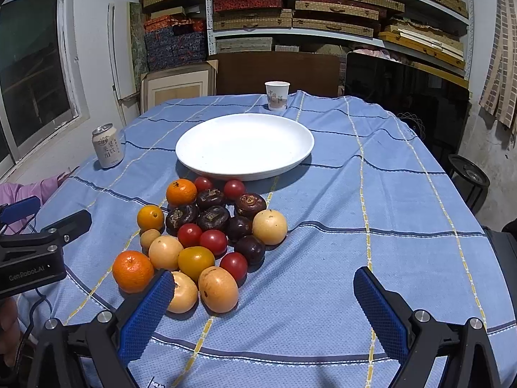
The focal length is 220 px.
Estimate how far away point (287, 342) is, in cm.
16.8
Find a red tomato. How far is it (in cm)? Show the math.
Location: (234, 263)
Endpoints: (225, 255), (246, 273)
Span in the image = sqrt((246 - 225)^2 + (273 - 255)^2) = 28 px
True span ≈ 2.7 cm
Distance = focal length * true span / span in the image = 220 * 2.7 / 28 = 21.2 cm
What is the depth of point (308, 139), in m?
0.402
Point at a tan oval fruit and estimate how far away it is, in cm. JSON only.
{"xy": [219, 287], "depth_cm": 17.7}
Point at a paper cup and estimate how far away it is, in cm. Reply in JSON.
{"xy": [277, 90], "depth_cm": 57.2}
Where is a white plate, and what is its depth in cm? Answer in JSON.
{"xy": [248, 146], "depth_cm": 43.0}
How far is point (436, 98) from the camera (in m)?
1.036
